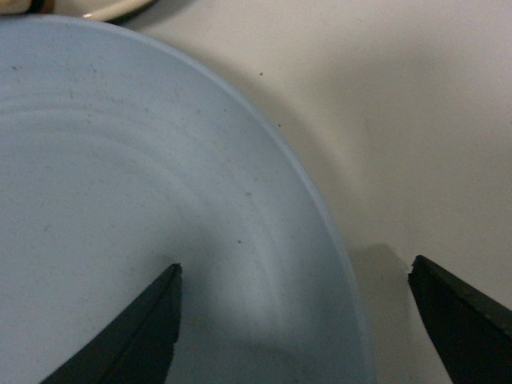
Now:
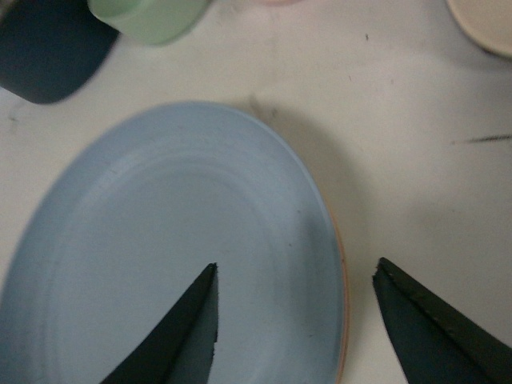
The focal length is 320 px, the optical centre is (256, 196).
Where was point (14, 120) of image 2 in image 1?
out of view
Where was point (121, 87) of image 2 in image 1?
out of view
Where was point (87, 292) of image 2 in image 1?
out of view
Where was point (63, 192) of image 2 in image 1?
out of view
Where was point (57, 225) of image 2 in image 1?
out of view
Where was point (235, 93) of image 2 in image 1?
out of view
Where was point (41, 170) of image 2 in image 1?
out of view
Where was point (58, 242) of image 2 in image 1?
out of view
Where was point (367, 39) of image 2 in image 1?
out of view
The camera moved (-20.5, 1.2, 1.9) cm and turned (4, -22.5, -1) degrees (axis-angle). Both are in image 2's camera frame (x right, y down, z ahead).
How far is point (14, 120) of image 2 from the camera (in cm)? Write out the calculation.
Same point in image 1: out of view, so can't triangulate
Estimated depth ≈ 38.8 cm
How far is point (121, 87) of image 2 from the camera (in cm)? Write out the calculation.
Same point in image 1: out of view, so can't triangulate
Estimated depth ≈ 30.8 cm
